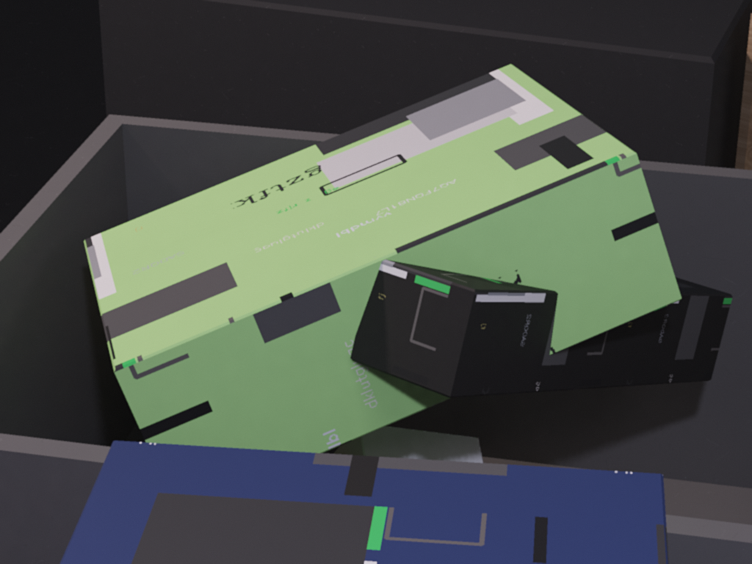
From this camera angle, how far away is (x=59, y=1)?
4025 mm

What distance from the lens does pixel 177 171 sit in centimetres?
89.7

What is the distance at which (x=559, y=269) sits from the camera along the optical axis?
0.66 metres

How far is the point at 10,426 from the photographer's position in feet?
2.58

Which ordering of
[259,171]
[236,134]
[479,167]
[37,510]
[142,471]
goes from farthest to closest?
1. [236,134]
2. [259,171]
3. [479,167]
4. [37,510]
5. [142,471]

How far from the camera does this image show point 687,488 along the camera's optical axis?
0.91 meters

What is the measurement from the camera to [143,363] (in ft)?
2.10

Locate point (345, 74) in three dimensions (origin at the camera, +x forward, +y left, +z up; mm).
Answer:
(1622, 27, 184)

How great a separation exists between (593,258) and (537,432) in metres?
0.27

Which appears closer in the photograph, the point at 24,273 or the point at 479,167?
the point at 479,167

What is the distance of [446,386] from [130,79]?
112.4 centimetres

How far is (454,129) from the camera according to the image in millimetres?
747

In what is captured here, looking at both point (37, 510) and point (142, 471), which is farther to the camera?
point (37, 510)

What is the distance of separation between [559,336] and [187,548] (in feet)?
0.75

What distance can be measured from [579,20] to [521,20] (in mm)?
50

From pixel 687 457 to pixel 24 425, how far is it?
1.076 feet

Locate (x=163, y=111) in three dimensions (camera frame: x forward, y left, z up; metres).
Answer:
(1.705, 0.199, 0.159)

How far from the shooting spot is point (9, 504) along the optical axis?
63.9cm

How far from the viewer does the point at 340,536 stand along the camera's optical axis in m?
0.49

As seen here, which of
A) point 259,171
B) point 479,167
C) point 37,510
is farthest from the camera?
point 259,171

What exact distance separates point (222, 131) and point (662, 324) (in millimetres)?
255

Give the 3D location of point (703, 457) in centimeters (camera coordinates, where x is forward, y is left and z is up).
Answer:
(90.7, -16.3, -8.7)

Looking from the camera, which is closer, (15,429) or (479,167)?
(479,167)
